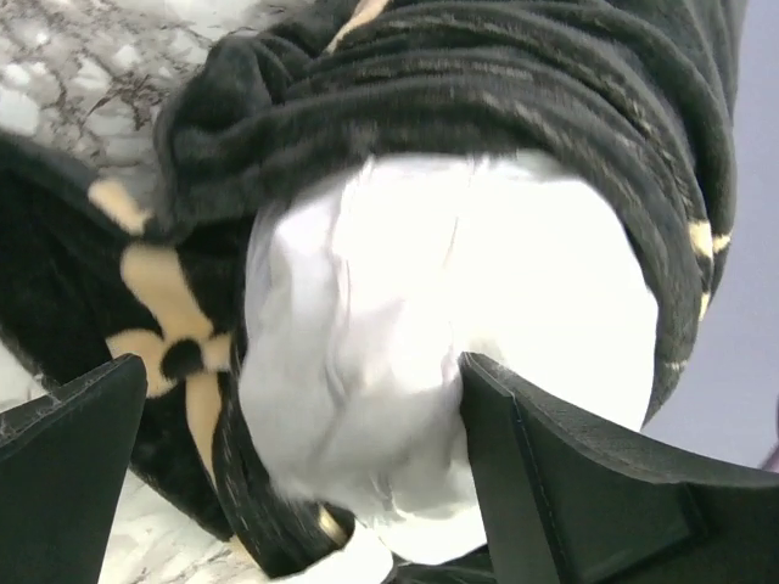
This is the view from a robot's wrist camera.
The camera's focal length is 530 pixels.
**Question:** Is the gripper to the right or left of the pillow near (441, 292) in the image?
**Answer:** Left

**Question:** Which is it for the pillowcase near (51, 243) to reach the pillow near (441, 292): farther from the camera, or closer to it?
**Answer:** Closer

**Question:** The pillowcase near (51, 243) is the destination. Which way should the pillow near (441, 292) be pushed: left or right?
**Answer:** Left

